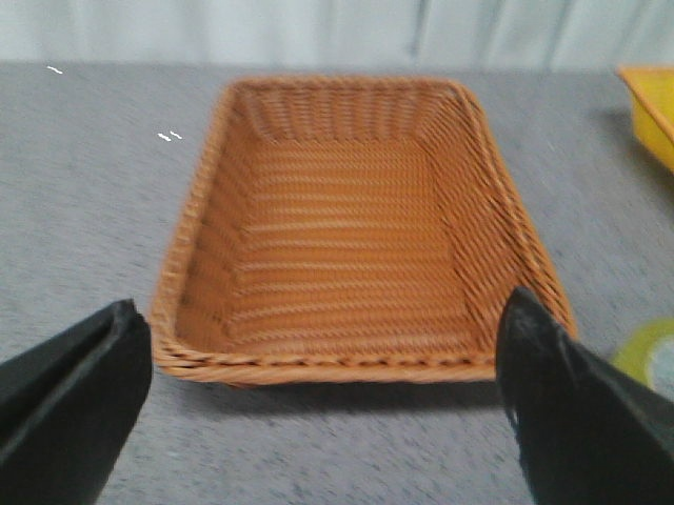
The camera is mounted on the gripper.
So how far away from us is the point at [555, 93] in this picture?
Its depth is about 65.7 cm.
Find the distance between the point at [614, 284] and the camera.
That's 40.6 cm.
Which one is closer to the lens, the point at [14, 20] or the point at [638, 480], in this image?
The closer one is the point at [638, 480].
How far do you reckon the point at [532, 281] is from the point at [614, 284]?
About 12.4 cm apart.
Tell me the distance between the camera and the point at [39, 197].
45.8 cm from the camera.
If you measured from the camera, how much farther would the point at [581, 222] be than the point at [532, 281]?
It's 13.6 cm deeper.
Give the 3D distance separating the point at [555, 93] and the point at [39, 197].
The distance is about 59.1 cm.
